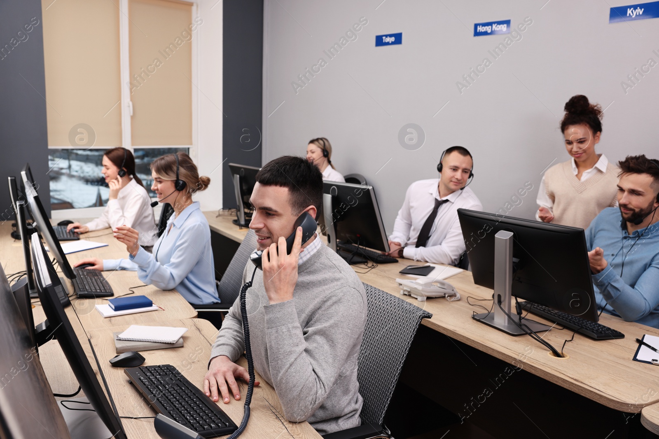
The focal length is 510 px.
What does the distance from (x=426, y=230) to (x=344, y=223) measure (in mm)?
675

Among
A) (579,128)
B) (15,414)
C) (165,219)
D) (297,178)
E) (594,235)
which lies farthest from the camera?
(165,219)

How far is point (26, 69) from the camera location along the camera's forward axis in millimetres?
4305

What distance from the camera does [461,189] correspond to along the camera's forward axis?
11.1 feet

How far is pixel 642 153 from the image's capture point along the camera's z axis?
2938mm

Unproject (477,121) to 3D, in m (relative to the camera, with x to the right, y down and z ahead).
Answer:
(1.10, -0.73, 3.79)

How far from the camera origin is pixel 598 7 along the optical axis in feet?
10.0

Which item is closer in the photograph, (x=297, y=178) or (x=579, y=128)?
(x=297, y=178)

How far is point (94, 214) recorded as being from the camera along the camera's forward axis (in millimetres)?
5207

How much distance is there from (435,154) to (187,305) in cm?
259

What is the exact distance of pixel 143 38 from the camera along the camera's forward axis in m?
5.11

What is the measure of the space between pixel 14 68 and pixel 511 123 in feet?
13.2

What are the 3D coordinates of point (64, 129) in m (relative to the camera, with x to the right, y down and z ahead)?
(-2.48, -0.84, 4.77)

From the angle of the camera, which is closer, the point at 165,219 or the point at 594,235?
the point at 594,235

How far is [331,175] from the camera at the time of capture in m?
4.67

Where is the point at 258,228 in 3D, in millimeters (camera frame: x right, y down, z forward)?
(-193, 24, 1373)

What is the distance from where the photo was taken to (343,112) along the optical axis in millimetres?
4957

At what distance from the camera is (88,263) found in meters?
2.63

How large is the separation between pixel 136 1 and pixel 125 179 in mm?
2280

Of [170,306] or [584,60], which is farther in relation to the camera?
[584,60]

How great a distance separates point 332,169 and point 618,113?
245cm

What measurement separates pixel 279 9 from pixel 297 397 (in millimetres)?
5121

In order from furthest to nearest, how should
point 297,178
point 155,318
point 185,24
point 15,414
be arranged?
point 185,24, point 155,318, point 297,178, point 15,414
